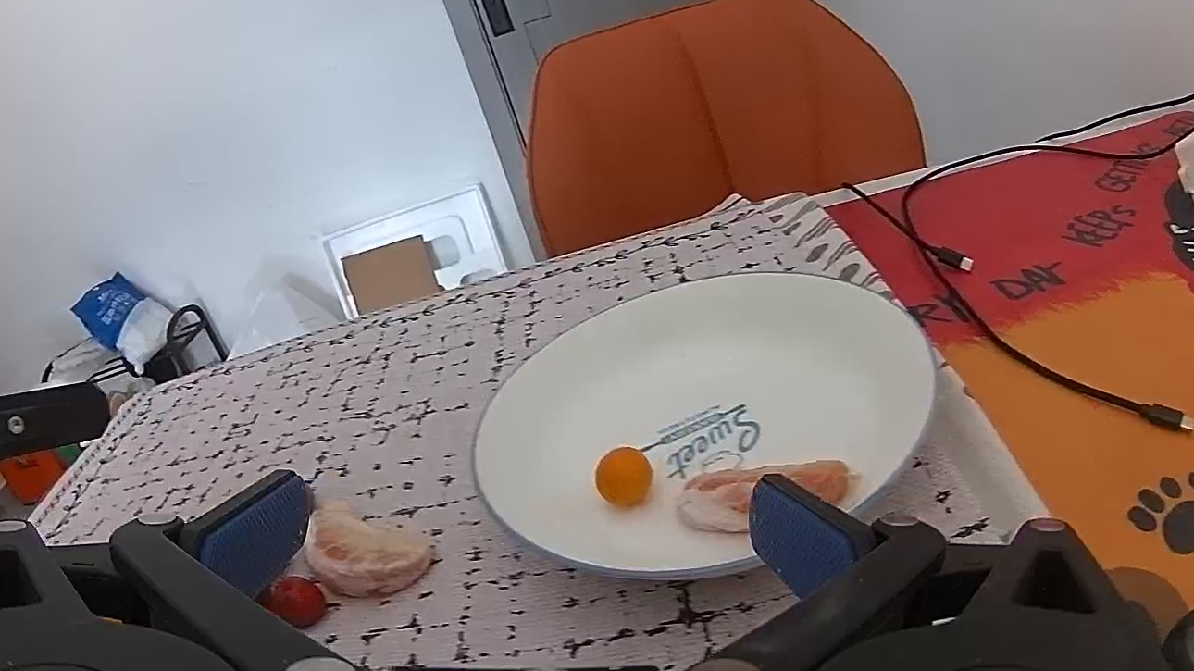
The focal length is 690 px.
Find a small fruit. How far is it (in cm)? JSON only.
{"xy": [626, 475], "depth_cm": 28.3}
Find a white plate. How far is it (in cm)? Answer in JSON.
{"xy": [749, 370], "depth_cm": 34.1}
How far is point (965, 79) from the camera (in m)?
0.969
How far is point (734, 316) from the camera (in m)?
0.361
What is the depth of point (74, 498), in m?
0.479
